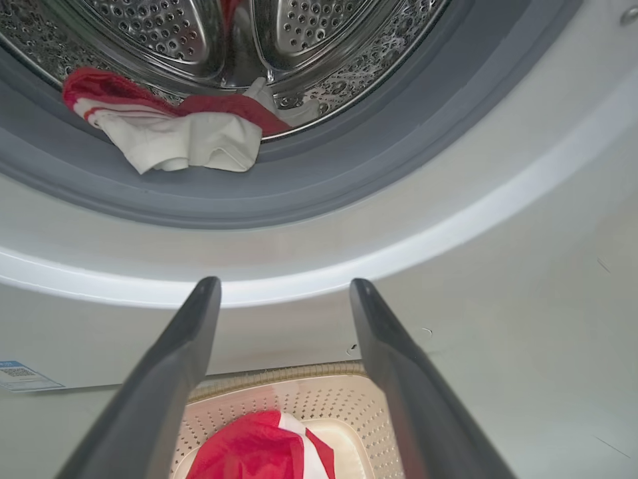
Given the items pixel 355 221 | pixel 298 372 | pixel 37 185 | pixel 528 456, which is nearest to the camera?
pixel 37 185

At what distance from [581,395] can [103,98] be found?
689mm

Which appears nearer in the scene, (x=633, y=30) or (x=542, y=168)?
(x=633, y=30)

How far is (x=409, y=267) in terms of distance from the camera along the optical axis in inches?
10.25

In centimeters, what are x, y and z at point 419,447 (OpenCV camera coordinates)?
(1.8, 3.7, 5.9)

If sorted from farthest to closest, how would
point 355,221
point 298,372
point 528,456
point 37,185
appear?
point 528,456, point 298,372, point 355,221, point 37,185

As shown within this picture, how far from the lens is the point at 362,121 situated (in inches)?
8.14

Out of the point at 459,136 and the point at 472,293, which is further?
the point at 472,293

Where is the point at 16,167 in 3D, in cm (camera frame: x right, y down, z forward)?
(-14.0, -3.3, 13.4)

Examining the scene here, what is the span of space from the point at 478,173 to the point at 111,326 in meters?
0.29

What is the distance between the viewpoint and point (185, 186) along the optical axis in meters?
0.19

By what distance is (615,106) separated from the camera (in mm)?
180

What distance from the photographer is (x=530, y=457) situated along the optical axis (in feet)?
1.41

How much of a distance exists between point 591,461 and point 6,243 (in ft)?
2.22

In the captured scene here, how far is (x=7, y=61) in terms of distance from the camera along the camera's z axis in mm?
148

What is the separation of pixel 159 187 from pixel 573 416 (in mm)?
612

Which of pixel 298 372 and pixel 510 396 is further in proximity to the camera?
pixel 510 396

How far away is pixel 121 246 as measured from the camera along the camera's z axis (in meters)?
0.20

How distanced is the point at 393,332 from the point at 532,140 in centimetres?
17.9

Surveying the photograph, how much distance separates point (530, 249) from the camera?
28.5 centimetres

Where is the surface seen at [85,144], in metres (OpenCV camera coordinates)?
(-0.130, -0.053, 0.165)

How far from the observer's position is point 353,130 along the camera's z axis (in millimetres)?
208

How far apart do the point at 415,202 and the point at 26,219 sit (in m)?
0.24
